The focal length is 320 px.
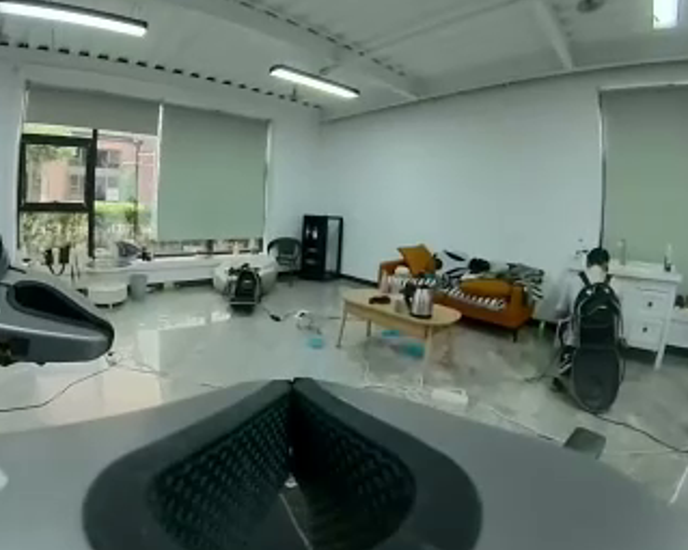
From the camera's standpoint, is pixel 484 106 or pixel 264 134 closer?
pixel 484 106

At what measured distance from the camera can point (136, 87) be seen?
128.37 inches

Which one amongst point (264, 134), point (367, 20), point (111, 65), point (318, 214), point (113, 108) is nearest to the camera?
point (367, 20)

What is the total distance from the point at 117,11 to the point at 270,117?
283.6cm

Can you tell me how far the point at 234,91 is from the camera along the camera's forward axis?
4061 mm

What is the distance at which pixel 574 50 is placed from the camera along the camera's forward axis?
2505 millimetres

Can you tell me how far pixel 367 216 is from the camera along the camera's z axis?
189.88 inches

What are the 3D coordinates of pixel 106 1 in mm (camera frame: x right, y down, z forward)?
(-1942, -2245, 1678)

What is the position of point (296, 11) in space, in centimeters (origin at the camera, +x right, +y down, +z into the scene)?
(-35.0, -224.6, 222.5)

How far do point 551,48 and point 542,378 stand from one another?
3084mm

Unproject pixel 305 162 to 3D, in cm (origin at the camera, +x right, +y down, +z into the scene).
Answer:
(-62.8, -187.0, 518.5)

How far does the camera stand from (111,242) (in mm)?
3621

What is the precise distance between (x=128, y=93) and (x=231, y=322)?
10.626 ft

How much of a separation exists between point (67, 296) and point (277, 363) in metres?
2.38

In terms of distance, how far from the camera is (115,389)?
5.901ft

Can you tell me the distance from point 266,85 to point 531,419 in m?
4.71

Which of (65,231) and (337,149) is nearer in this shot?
(65,231)

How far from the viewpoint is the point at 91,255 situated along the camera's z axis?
3.47 m

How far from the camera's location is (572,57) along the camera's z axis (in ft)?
8.32

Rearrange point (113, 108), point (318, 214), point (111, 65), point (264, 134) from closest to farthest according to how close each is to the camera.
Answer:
point (111, 65), point (113, 108), point (264, 134), point (318, 214)

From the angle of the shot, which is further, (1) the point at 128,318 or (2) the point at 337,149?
(2) the point at 337,149

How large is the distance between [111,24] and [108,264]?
2.83m

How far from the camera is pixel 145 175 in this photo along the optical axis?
12.181ft
